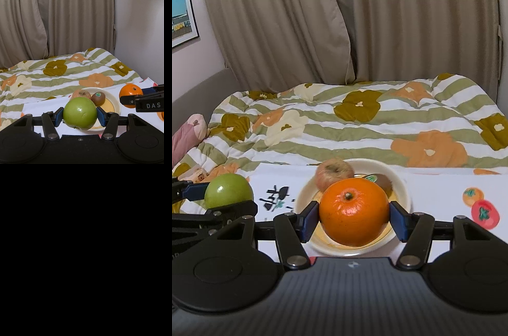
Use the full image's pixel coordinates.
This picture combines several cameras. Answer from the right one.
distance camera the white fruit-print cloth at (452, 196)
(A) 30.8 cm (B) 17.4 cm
A

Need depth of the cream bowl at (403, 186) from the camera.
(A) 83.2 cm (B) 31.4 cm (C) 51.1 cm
B

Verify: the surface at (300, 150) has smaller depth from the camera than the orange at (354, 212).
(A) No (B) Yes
A

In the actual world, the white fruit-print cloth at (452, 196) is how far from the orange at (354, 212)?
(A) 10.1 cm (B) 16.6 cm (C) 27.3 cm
C

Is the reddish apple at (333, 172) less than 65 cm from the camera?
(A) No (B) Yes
B

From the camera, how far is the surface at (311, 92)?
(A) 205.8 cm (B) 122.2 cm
B

